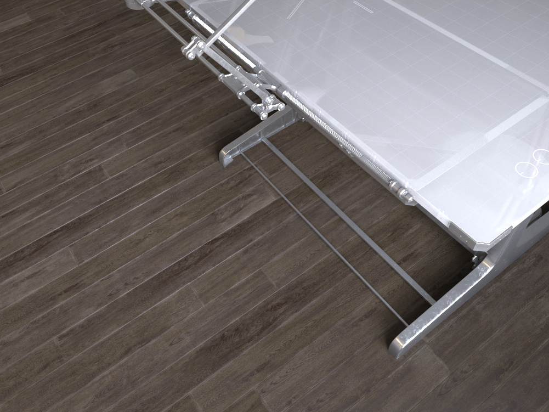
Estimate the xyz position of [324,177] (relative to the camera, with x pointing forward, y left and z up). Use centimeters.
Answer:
(200, -21, 12)

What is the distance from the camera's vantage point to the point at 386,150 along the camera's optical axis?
1011 mm

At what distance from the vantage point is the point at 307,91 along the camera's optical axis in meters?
1.14

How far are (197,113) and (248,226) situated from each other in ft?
2.35

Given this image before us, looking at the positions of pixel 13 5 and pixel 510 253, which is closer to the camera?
pixel 510 253

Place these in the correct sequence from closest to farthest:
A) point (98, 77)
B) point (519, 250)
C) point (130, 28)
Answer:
point (519, 250) < point (98, 77) < point (130, 28)

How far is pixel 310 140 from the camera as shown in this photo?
2131 mm

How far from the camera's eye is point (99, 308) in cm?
173

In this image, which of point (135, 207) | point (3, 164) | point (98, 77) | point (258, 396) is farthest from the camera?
point (98, 77)

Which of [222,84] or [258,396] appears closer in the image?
[258,396]

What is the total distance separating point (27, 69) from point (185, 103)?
0.99 m

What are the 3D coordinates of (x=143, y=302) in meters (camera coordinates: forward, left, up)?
(1.73, 0.46, -0.34)

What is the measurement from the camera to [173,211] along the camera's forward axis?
1.96 metres

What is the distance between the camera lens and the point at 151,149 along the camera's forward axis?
7.15 ft

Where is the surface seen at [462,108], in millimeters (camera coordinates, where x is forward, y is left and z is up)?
(1073, -419, 218)

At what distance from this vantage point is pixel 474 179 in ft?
3.11

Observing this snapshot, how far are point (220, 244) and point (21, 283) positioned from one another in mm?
747

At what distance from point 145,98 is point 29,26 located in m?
1.12

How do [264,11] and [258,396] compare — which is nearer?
[264,11]

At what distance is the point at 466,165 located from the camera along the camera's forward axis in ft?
3.19

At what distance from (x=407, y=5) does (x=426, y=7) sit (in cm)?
5

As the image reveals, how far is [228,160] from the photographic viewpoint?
6.87ft

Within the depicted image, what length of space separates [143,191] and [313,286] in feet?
2.73
